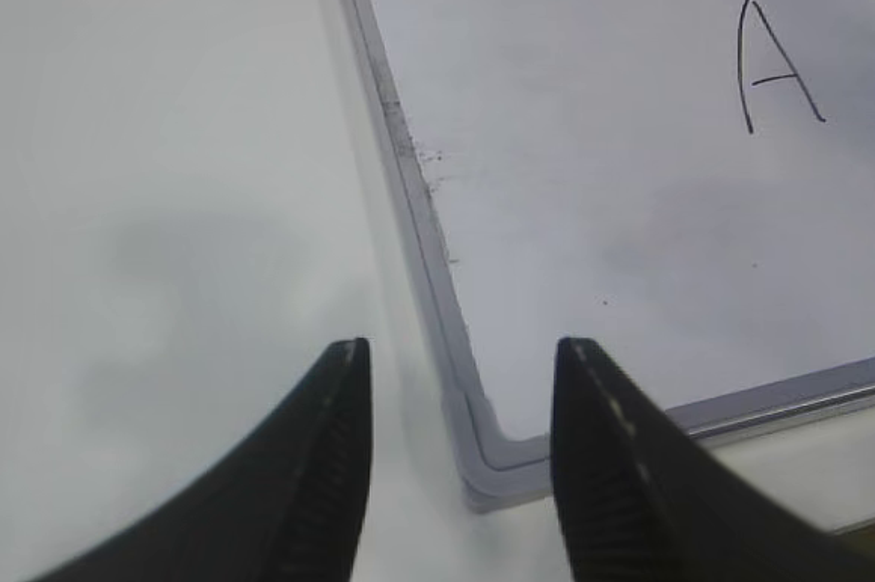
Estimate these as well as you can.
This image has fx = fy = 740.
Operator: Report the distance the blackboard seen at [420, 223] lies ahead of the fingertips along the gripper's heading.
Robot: 9.8 in from the fingertips.
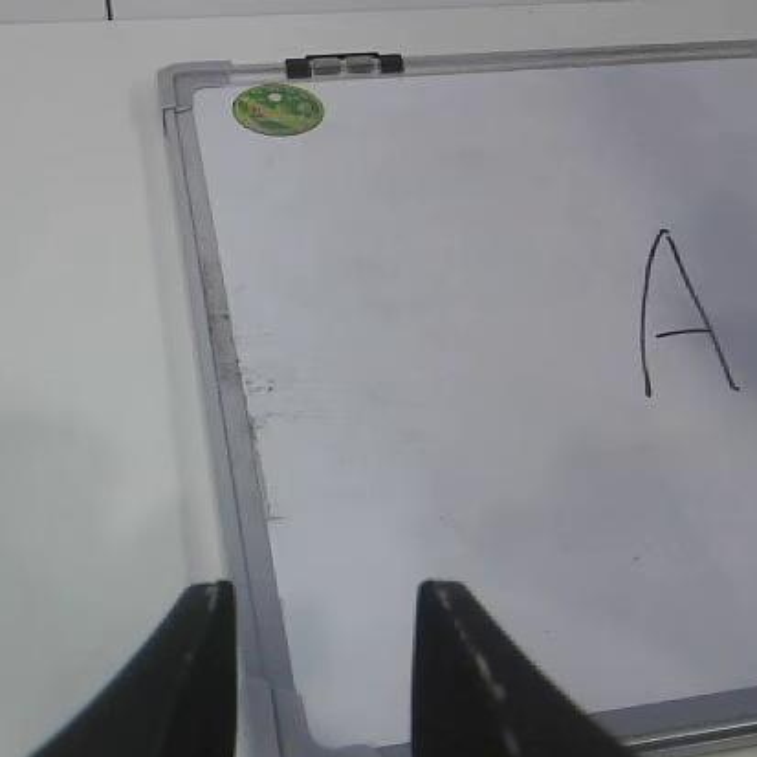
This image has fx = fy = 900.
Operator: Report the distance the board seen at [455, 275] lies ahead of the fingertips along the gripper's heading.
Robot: 13.7 in from the fingertips.
